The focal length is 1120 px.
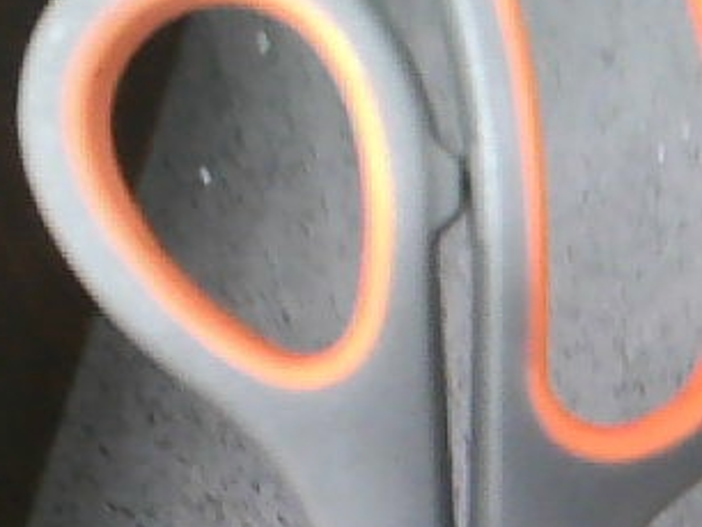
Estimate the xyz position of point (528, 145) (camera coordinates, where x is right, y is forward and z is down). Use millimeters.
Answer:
(17, 111, -12)

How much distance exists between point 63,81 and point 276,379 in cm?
3.5

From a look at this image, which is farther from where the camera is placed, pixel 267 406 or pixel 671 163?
pixel 671 163

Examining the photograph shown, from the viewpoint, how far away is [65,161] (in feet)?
0.370

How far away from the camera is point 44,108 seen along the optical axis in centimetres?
11.3

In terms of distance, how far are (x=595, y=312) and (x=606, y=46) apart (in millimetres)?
97

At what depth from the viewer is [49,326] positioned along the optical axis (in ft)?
1.083

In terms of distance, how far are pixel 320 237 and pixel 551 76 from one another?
99 mm

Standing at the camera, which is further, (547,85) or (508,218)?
(547,85)

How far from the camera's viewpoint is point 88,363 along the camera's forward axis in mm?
360

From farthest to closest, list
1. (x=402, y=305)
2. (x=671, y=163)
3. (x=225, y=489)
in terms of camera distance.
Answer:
(x=671, y=163), (x=225, y=489), (x=402, y=305)

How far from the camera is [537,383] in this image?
109mm

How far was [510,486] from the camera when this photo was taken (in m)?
0.108

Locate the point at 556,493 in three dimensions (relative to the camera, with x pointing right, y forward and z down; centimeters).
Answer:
(2.0, 10.8, 2.3)

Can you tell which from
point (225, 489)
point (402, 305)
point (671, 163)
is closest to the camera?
point (402, 305)

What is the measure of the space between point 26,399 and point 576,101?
202 mm

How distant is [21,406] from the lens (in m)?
0.322

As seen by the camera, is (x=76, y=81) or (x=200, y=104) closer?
(x=76, y=81)

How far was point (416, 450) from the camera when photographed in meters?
0.108

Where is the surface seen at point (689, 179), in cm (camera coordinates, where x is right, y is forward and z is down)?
(11.4, 37.5, -2.9)

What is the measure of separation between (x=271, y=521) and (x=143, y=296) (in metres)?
0.241

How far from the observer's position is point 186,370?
11.2 centimetres

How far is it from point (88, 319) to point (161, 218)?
0.133ft
